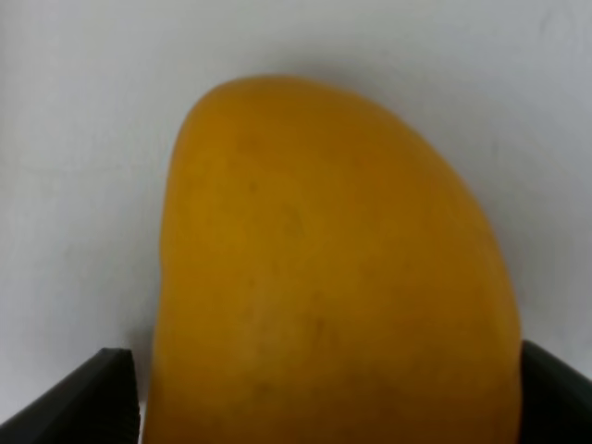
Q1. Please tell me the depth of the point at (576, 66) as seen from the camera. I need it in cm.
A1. The camera is 10.4 cm from the point at (576, 66).

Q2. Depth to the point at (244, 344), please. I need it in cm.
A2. 7.7 cm.

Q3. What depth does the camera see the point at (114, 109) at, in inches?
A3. 4.2 in, roughly.

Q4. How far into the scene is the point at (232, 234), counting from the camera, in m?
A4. Close to 0.079 m.

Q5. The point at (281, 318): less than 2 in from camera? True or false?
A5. false

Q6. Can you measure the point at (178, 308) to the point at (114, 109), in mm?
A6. Close to 44 mm.

